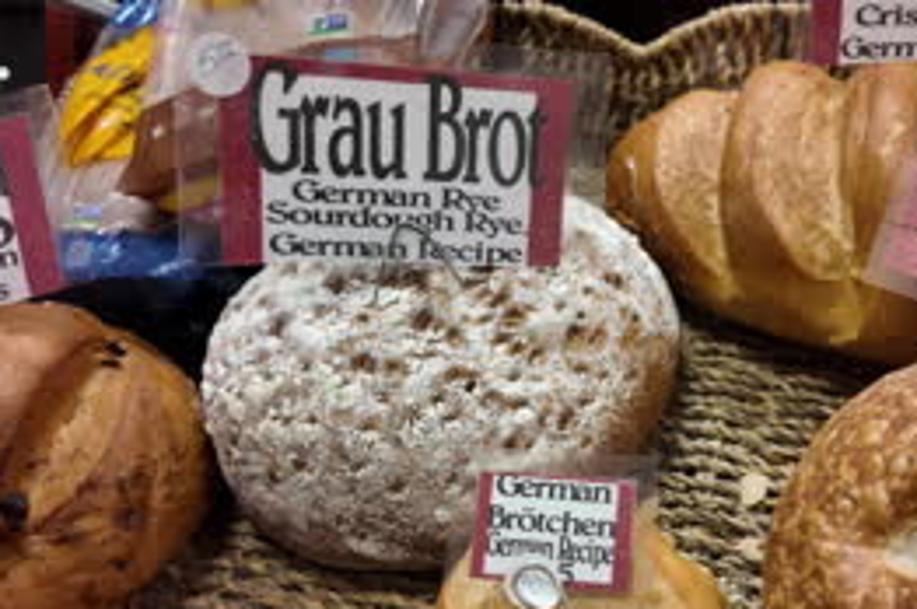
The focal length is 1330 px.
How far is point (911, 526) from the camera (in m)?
0.421
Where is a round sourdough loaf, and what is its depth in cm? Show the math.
Pixel: (428, 386)
Edges: (218, 453), (673, 313)
Size in pixels = √((673 - 218)² + (453 - 313)²) = 476 px
Physical size ≈ 18.2 cm
Depth = focal length · physical size / size in pixels = 1330 · 18.2 / 476 = 50.9 cm
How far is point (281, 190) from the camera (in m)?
0.511
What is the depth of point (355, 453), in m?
0.499
